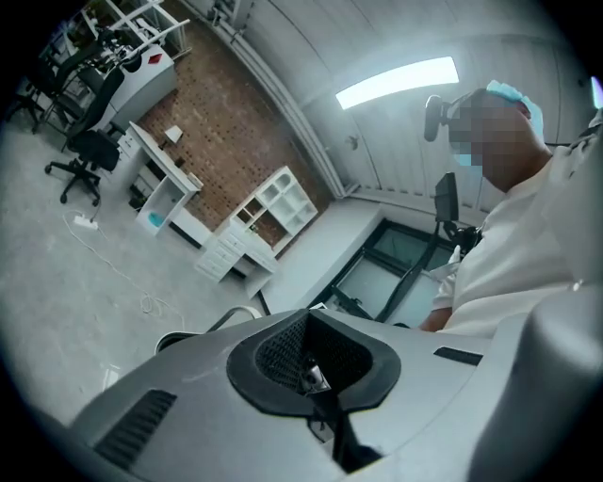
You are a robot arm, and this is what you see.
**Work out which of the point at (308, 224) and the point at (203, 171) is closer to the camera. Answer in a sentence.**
Between the point at (308, 224) and the point at (203, 171), the one closer to the camera is the point at (203, 171).

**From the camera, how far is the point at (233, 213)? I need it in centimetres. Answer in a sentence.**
The camera's distance to the point at (233, 213) comes out to 198 centimeters.

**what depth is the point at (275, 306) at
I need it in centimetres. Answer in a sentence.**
The depth at the point at (275, 306) is 204 centimeters.

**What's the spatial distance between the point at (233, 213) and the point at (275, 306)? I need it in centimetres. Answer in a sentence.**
The point at (233, 213) and the point at (275, 306) are 155 centimeters apart.

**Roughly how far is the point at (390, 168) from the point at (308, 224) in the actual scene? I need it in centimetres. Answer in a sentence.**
The estimated distance from the point at (308, 224) to the point at (390, 168) is 175 centimeters.

